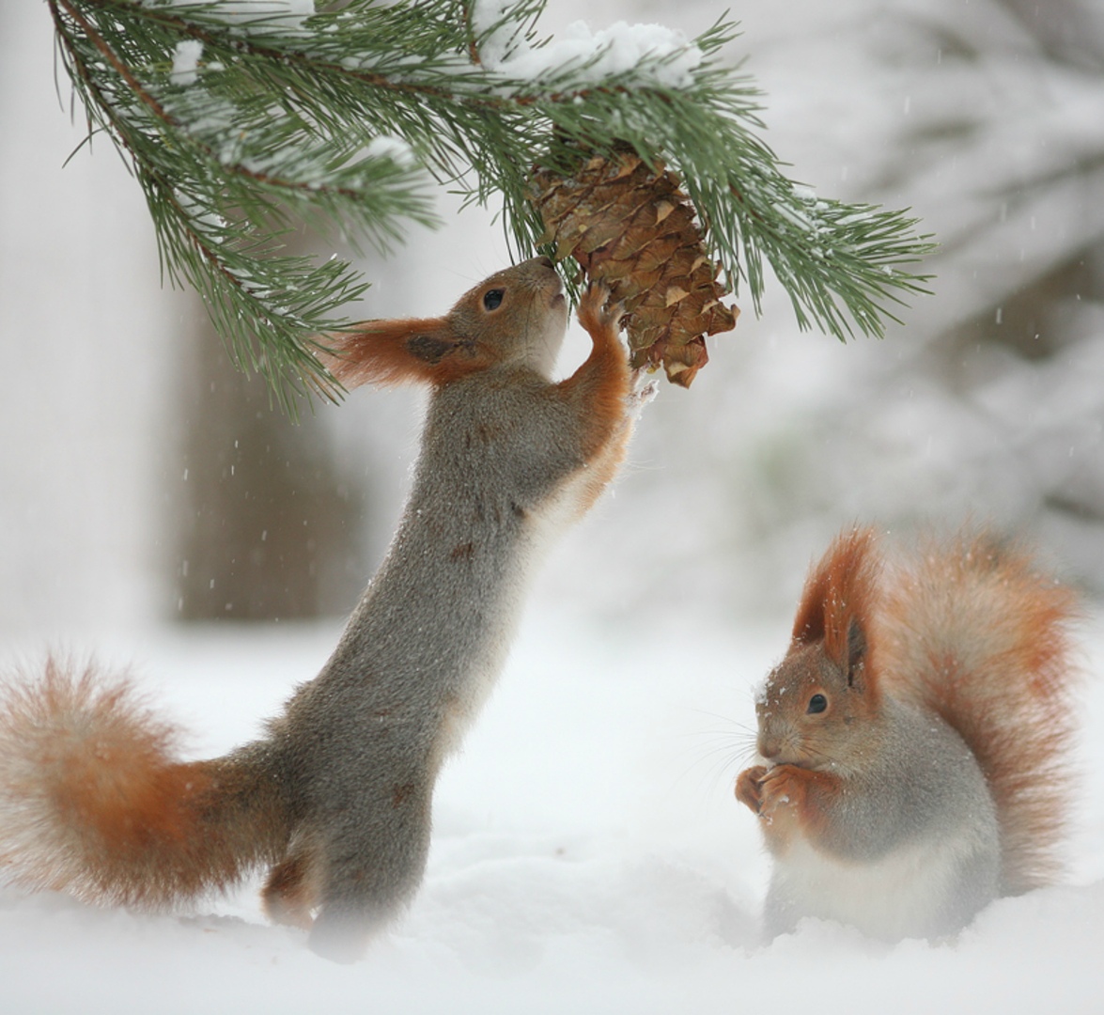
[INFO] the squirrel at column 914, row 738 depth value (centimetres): 70
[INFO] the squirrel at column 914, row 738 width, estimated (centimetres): 15
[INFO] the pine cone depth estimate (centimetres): 62
